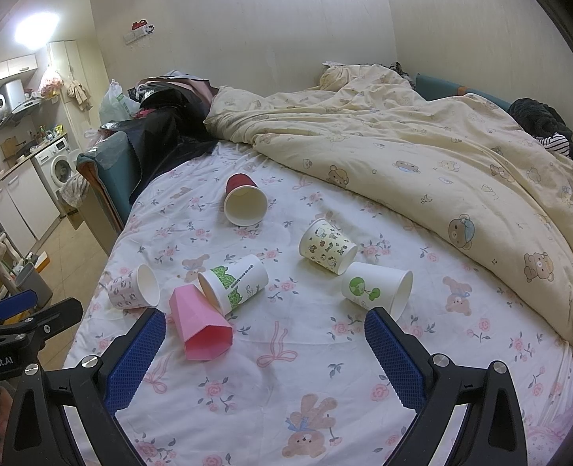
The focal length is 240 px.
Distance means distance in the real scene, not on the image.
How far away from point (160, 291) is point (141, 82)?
1395mm

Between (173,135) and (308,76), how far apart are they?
38.53 inches

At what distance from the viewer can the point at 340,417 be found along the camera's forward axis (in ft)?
0.658

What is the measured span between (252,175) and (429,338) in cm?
56.3

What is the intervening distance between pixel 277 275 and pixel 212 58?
1523 mm

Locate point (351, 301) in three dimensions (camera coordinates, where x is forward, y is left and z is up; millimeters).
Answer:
(325, -93, -95)

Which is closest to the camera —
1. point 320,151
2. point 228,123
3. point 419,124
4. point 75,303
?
point 75,303

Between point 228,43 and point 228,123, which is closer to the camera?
point 228,123

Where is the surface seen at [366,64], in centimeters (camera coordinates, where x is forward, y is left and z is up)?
(127.5, -55.4, 111.3)

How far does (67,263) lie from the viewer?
48.11 inches

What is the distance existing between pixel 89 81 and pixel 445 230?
3.741m

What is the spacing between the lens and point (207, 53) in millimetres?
1192

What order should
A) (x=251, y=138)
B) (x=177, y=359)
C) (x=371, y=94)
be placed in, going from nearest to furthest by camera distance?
(x=177, y=359), (x=251, y=138), (x=371, y=94)

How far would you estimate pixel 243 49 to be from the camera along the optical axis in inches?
47.76

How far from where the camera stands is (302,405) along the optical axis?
21.8 cm

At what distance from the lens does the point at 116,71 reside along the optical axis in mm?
1100

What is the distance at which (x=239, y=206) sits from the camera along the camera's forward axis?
471mm

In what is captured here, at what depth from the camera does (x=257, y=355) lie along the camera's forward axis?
275mm

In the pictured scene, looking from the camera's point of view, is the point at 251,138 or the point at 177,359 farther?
the point at 251,138

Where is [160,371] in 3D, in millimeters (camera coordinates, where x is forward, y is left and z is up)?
(251, 162, -182)

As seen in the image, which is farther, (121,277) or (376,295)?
(121,277)

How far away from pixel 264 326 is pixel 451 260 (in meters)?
0.311

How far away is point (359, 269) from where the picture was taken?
11.99 inches
